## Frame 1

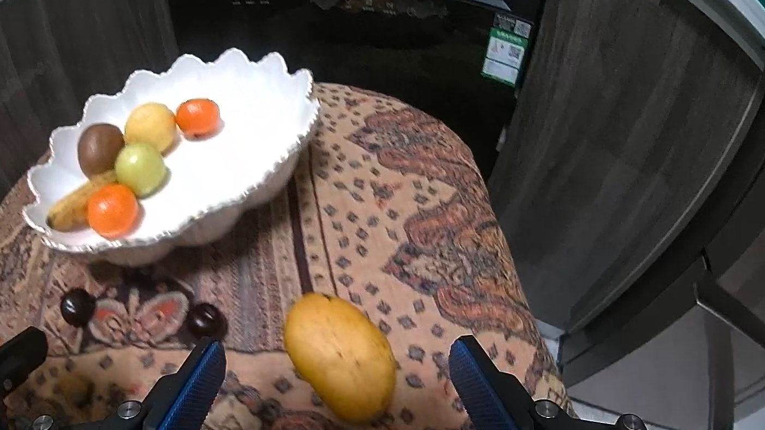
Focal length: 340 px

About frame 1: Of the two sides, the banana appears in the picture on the left.
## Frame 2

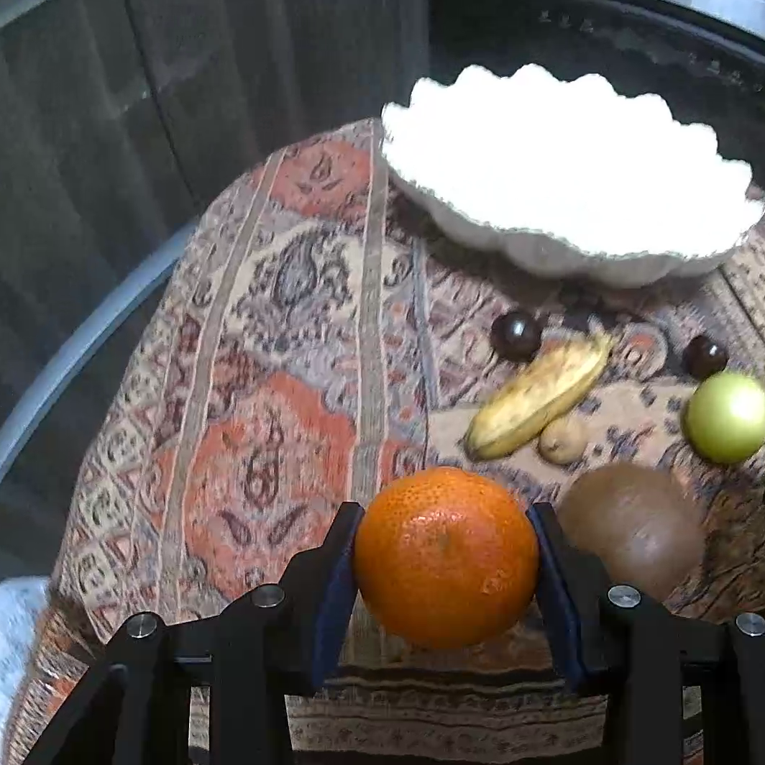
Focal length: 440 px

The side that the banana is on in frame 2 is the right.
